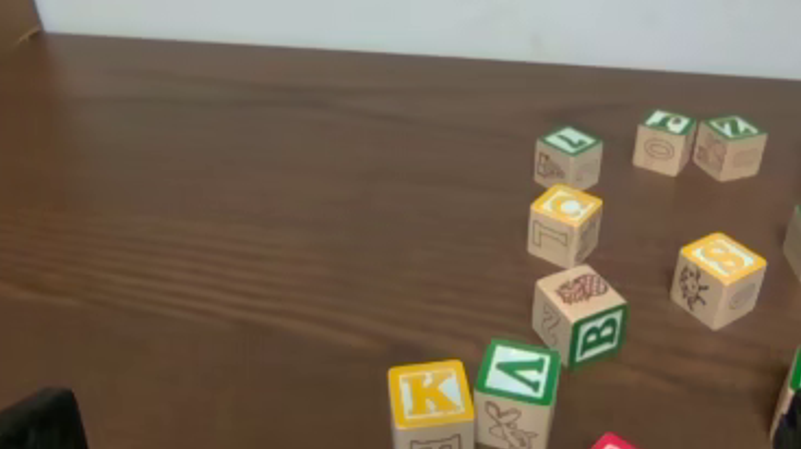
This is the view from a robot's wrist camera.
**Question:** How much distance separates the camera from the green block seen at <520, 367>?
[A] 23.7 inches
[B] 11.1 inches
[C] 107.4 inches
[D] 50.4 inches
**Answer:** [B]

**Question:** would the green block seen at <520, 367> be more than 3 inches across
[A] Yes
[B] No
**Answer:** [B]

